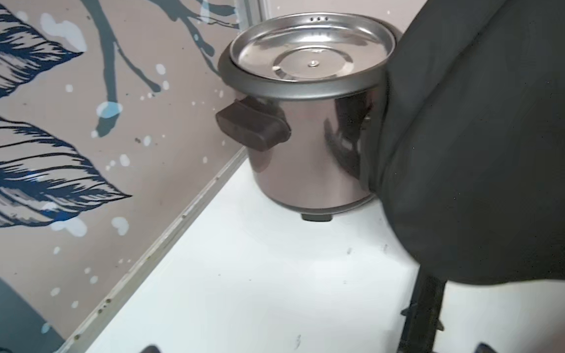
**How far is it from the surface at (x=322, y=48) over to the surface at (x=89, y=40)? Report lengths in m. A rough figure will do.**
Roughly 0.25 m.

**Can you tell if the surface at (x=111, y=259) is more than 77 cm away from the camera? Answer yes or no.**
no

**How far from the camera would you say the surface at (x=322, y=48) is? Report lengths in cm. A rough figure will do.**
Estimated at 39 cm.

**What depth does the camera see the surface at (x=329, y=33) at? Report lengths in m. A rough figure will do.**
0.41 m from the camera.

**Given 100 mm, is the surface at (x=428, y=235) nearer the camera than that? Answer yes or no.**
no

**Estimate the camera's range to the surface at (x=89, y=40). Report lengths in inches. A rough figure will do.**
It's roughly 14 in from the lens.

